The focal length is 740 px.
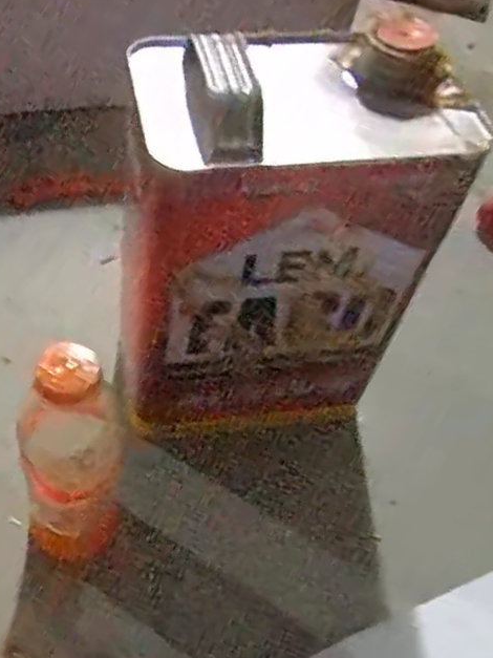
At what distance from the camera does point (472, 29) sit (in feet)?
3.294

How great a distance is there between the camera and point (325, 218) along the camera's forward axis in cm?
38.0

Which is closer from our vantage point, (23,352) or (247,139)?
(247,139)

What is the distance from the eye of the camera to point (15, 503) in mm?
464

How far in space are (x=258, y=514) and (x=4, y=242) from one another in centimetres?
31.3

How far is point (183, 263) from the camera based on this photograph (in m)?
0.391

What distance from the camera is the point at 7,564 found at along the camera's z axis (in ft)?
1.454

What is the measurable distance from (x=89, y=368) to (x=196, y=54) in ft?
0.525

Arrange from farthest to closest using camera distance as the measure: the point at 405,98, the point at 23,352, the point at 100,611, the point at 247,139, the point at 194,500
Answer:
the point at 23,352 > the point at 194,500 > the point at 100,611 > the point at 405,98 > the point at 247,139

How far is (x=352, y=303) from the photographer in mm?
440

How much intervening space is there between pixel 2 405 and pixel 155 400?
0.129 metres

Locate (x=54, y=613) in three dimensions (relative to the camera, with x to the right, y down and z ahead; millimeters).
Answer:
(-117, 174, 435)

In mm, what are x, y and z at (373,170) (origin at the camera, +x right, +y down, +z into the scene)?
(57, -72, 354)

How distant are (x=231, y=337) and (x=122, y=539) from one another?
0.154 meters

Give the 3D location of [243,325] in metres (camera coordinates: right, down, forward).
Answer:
(-0.003, -0.002, 0.435)

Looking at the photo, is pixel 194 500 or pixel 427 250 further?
pixel 194 500

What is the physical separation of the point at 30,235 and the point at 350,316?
1.023 ft

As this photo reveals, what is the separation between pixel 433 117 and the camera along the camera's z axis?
39.0 cm

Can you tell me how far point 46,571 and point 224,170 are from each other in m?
0.277

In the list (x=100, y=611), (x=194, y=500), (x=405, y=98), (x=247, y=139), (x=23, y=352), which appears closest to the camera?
(x=247, y=139)

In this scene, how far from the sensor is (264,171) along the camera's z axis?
1.113ft

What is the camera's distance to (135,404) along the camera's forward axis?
47.1 centimetres

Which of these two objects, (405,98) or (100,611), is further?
(100,611)
